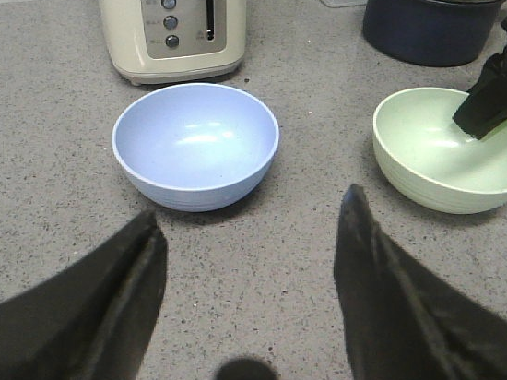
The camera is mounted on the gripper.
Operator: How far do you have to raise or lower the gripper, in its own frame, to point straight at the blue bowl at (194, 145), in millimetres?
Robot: In the gripper frame, the vertical correction needed to align with the blue bowl at (194, 145) is 75mm down.
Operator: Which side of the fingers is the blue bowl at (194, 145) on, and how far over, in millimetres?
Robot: Compared with the fingertips, the blue bowl at (194, 145) sits off to the side by 55mm to the left.
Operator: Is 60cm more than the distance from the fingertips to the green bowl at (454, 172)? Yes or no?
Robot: Yes
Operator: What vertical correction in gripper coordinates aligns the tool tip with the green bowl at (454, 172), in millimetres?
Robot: The up/down move of the end effector in its own frame that lines it up with the green bowl at (454, 172) is 99mm down.
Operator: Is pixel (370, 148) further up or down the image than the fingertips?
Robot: In the image, pixel (370, 148) appears further up.
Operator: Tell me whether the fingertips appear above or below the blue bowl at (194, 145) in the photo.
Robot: The fingertips appear below the blue bowl at (194, 145) in the photo.
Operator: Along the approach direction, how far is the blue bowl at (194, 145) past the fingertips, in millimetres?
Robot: Ignoring sideways offset, the blue bowl at (194, 145) is ahead of the fingertips along the gripper's pointing direction by 295mm.
